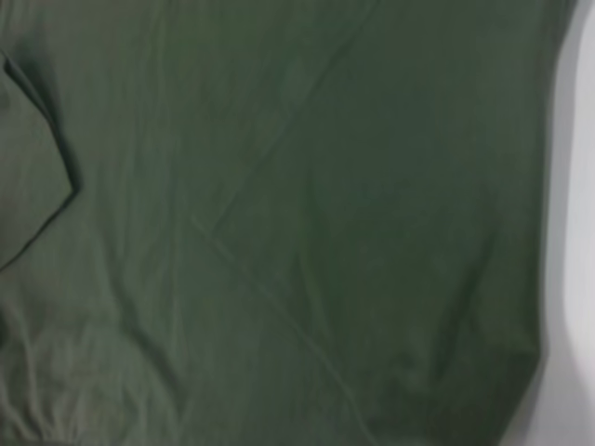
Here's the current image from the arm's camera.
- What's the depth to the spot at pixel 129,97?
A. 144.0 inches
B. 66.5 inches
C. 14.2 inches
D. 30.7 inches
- C
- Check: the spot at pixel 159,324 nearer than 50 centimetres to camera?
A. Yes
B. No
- A
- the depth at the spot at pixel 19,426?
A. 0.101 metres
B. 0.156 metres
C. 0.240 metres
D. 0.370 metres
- D
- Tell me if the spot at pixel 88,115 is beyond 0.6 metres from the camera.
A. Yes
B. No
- B
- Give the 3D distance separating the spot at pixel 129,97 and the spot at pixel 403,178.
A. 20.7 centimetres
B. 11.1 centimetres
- A
